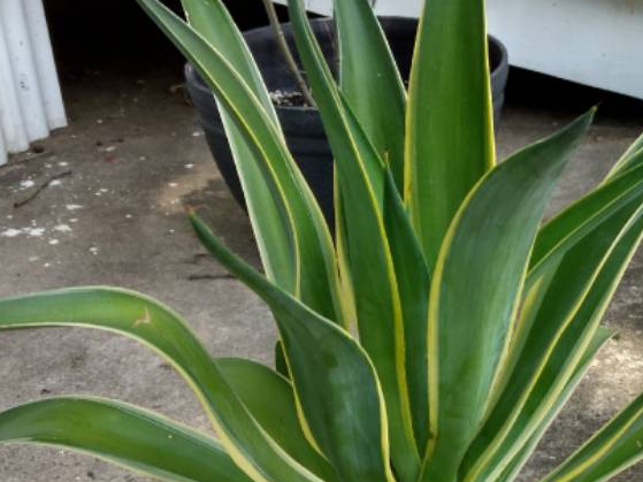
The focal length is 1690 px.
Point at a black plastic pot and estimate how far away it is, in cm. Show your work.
Location: (307, 116)
Edges: (204, 132), (503, 47)
Size in the image = √((503 - 204)² + (132 - 47)²) = 311 px
Real size ≈ 38.2 cm
Depth = focal length · real size / size in the image = 1690 · 38.2 / 311 = 207.6 cm
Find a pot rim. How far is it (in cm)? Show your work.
Location: (328, 21)
Edges: (185, 64), (500, 41)
Size in the image = √((500 - 185)² + (64 - 41)²) = 316 px
Real size ≈ 39.1 cm
Depth = focal length · real size / size in the image = 1690 · 39.1 / 316 = 209.1 cm
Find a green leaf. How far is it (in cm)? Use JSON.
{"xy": [587, 281], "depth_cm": 133.3}
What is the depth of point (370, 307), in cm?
131.8
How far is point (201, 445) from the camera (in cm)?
140.1
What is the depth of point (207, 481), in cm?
139.5
